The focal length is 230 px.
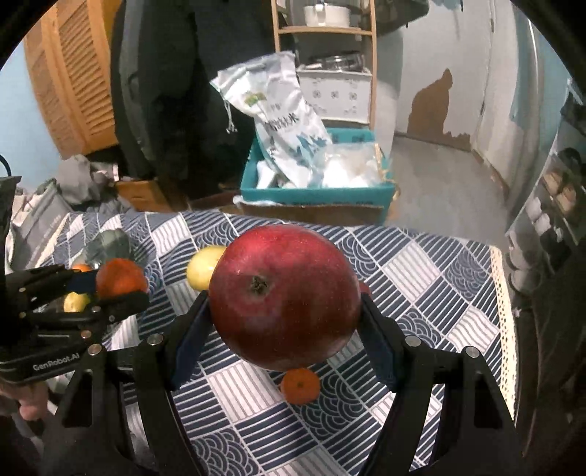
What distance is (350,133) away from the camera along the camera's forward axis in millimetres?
615

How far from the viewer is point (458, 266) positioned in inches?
11.33

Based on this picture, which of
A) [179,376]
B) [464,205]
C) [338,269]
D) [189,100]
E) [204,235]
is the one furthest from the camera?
[464,205]

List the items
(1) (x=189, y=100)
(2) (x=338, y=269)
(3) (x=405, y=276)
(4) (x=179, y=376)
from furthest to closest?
(1) (x=189, y=100) → (3) (x=405, y=276) → (2) (x=338, y=269) → (4) (x=179, y=376)

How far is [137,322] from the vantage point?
276mm

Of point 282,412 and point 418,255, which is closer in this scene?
point 282,412

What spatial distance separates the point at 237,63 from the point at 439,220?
3.279 ft

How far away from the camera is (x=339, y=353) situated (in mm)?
260

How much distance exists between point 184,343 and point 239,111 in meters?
0.54

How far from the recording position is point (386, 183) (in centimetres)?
44.7

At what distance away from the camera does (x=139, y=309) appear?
0.448 ft

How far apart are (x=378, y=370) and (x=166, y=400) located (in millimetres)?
74

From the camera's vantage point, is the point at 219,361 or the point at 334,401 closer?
the point at 334,401

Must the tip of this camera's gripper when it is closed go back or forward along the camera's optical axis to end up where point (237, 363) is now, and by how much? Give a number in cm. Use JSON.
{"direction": "forward", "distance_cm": 13.0}

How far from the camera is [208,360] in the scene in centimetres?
25.9

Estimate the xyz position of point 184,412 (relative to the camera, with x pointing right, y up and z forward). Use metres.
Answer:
(-0.127, -0.224, 0.204)

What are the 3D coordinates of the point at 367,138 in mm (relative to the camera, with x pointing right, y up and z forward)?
(254, 295, 602)

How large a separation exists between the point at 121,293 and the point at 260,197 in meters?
0.40

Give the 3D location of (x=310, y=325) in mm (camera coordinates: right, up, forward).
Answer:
(10, -32, 76)

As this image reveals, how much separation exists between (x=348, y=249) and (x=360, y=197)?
0.615ft

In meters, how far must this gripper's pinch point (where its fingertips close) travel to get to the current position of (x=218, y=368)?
0.20

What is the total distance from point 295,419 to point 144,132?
2.392 ft

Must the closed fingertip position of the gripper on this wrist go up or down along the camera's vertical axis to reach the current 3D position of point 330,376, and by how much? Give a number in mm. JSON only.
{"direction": "down", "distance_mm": 138}

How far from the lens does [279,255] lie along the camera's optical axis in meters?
0.08

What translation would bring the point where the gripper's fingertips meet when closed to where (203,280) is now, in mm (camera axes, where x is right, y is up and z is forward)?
(-104, -20, 148)

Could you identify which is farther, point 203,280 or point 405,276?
point 405,276

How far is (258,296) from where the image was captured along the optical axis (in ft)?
0.26
